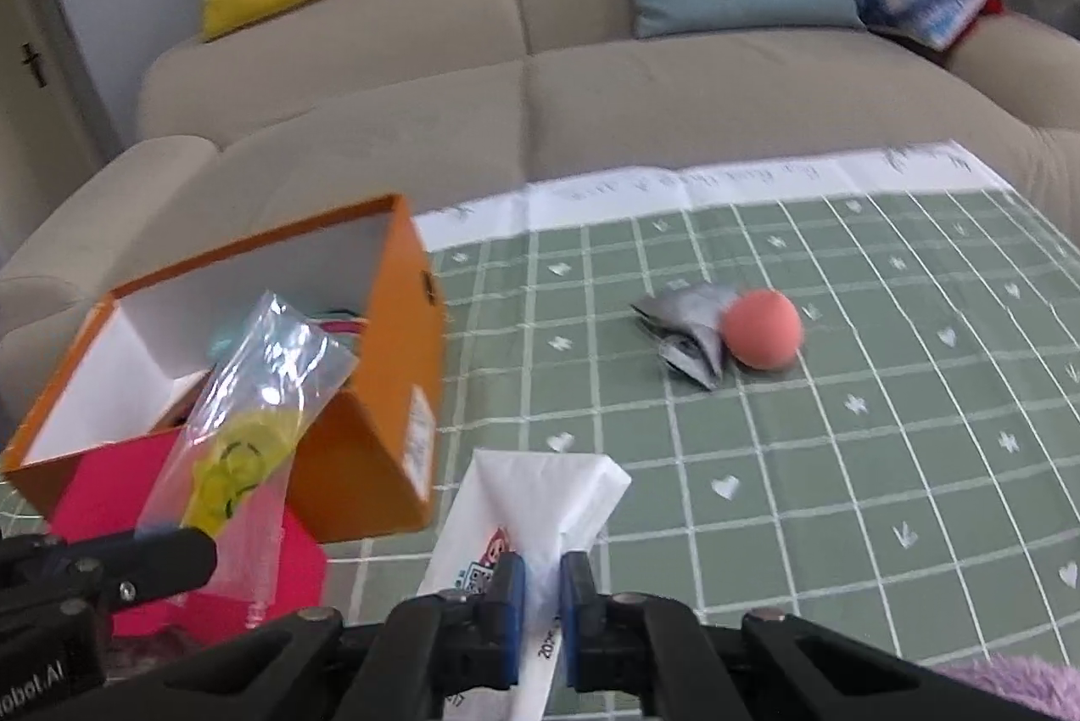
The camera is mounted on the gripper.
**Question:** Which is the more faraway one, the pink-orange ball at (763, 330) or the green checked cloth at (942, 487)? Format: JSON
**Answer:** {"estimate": "pink-orange ball"}

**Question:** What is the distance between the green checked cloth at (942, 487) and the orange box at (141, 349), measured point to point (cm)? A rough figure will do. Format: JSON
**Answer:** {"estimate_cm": 61}

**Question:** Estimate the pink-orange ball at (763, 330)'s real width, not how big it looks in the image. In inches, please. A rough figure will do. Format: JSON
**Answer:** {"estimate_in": 2}

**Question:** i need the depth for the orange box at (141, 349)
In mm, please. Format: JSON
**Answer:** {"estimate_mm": 482}

